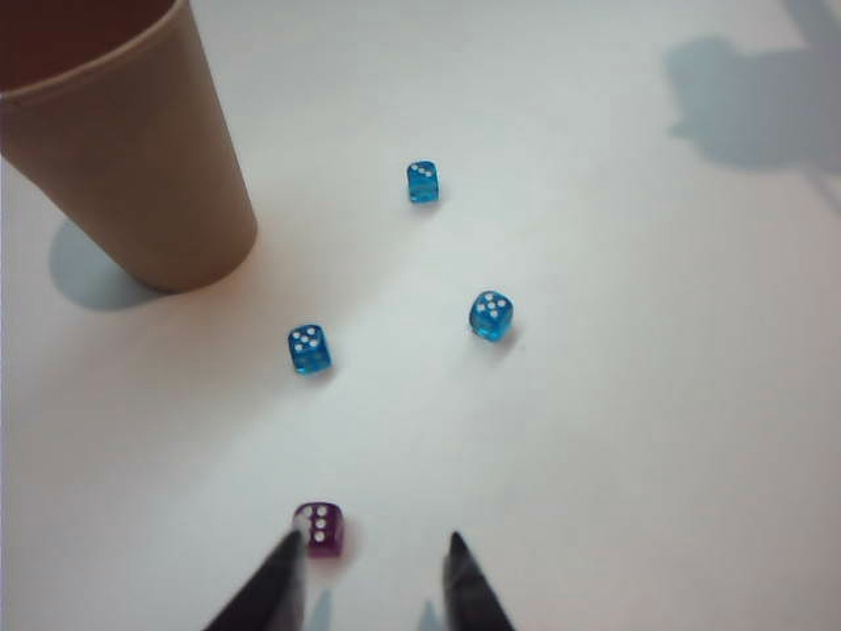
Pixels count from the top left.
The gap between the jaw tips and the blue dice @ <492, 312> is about 11.1 centimetres.
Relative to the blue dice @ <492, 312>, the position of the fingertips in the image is lower.
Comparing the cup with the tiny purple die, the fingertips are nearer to the tiny purple die.
